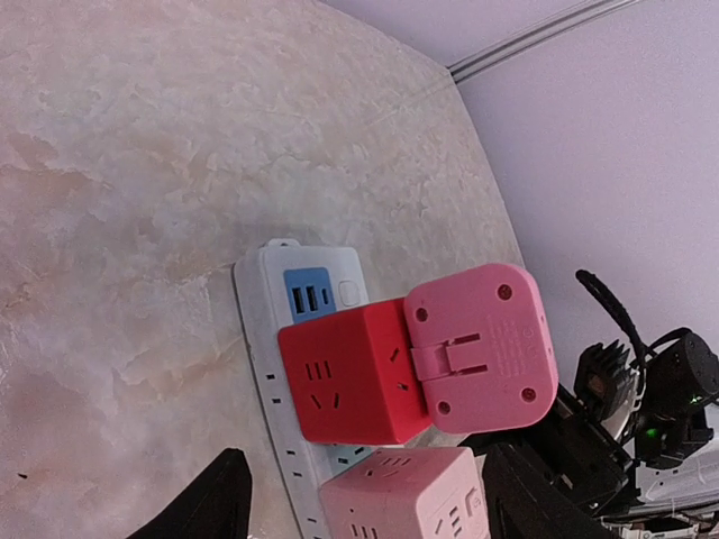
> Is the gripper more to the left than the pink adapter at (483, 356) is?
Yes
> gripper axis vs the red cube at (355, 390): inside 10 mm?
No
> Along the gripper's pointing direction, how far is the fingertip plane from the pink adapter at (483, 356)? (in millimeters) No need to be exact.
Around 52 mm
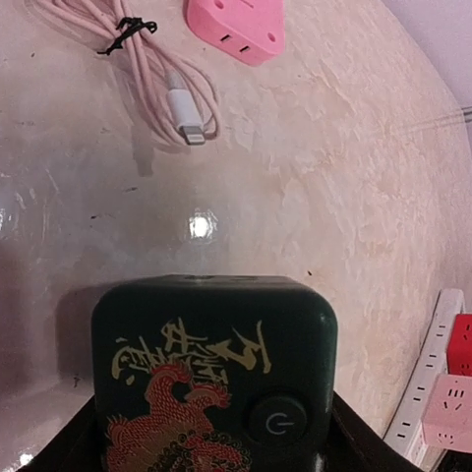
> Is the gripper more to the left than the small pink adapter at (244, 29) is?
Yes
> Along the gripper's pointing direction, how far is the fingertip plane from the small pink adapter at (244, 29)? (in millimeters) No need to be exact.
Around 117 mm
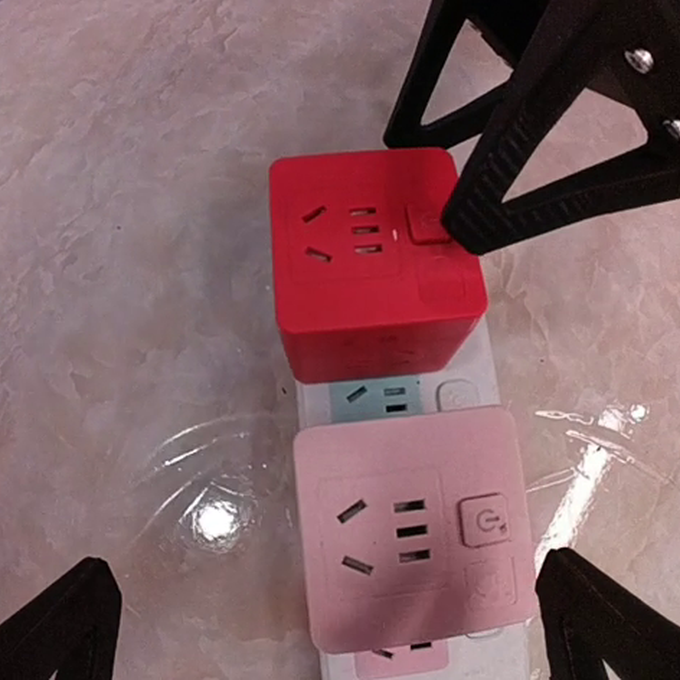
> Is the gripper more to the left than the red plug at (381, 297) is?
Yes
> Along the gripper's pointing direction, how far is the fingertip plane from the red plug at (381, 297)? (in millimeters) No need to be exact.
Around 64 mm
